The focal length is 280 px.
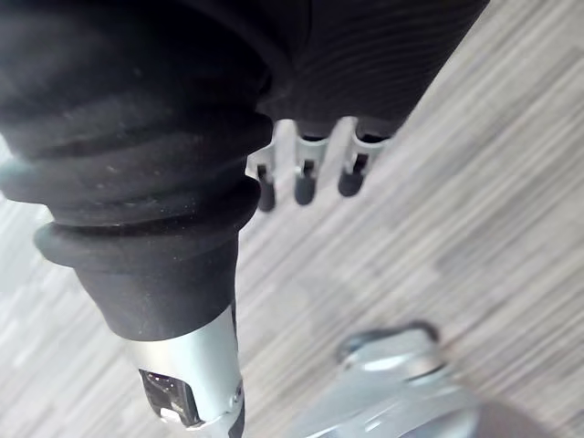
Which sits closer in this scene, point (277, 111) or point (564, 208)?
point (277, 111)

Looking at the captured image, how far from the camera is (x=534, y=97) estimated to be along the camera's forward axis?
1.435 feet

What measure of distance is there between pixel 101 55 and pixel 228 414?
110mm

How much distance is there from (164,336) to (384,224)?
478 mm

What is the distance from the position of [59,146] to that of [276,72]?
41mm

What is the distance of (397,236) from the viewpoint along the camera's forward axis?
48.6 cm

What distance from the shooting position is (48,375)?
2.438 ft

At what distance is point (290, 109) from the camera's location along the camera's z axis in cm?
8.0

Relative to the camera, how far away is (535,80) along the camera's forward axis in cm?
43.8

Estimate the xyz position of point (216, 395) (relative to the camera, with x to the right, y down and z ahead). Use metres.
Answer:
(-0.020, 0.048, 0.080)

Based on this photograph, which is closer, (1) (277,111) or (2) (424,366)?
(1) (277,111)

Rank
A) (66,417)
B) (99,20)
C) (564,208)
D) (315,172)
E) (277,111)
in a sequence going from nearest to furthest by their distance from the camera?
(99,20), (277,111), (315,172), (564,208), (66,417)

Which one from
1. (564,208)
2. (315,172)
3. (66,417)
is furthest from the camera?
(66,417)

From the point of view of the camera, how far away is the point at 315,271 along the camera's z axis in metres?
0.529

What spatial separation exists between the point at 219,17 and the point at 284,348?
55.9cm

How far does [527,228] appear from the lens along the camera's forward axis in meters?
0.426

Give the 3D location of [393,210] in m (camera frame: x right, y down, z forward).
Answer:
(0.193, -0.035, 0.492)

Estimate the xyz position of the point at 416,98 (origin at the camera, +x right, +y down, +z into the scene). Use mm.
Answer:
(36, -37, 77)

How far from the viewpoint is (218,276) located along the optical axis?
0.205 feet

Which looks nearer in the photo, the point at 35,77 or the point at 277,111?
the point at 35,77

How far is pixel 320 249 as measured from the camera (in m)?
0.528

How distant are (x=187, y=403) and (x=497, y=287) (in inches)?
19.92

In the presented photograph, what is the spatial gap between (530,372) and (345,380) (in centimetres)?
28.0
